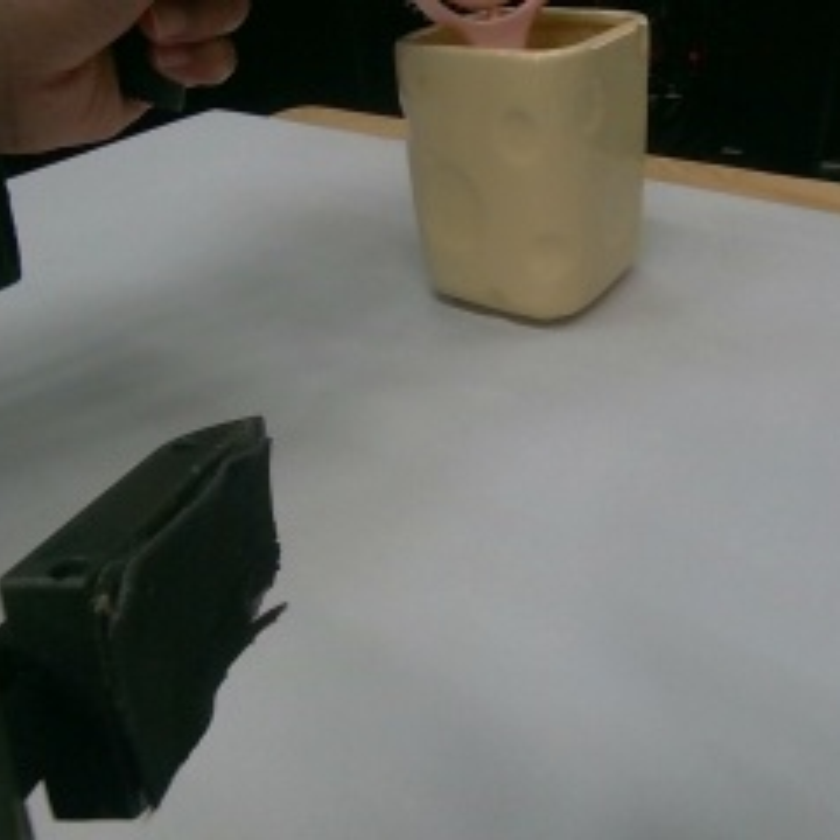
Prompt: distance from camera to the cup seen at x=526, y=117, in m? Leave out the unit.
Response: 0.273

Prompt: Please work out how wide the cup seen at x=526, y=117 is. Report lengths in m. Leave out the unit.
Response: 0.098

